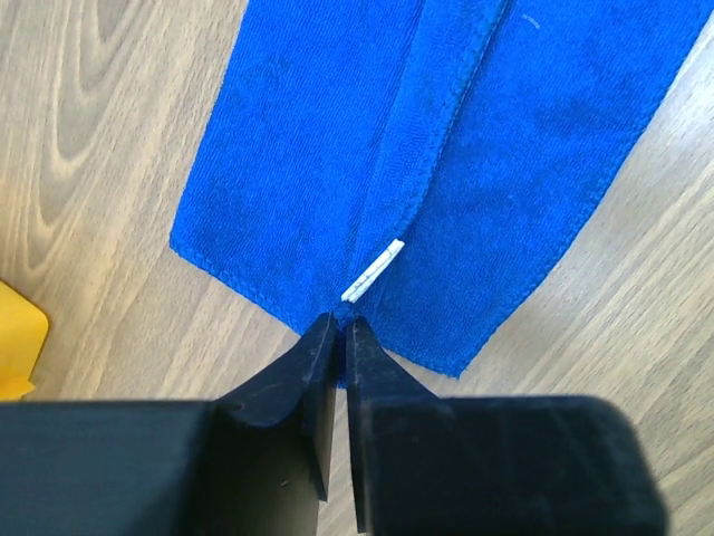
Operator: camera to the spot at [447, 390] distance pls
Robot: approx. 18.5 centimeters
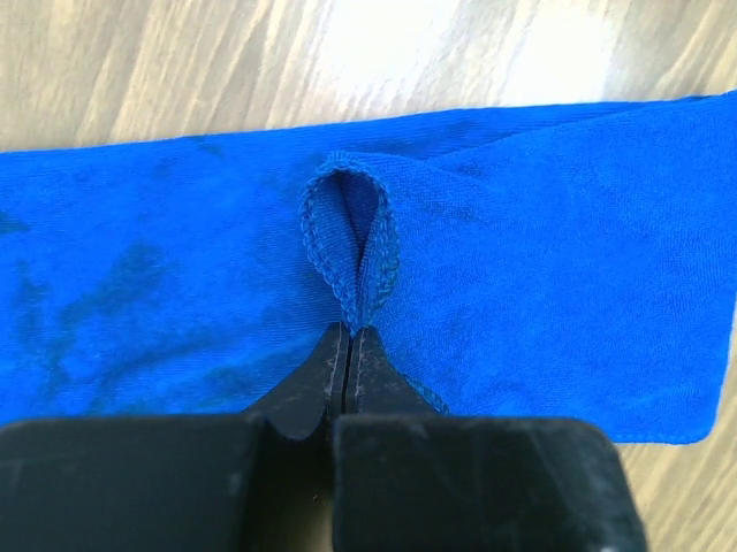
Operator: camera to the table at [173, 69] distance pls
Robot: approx. 17.2 centimeters
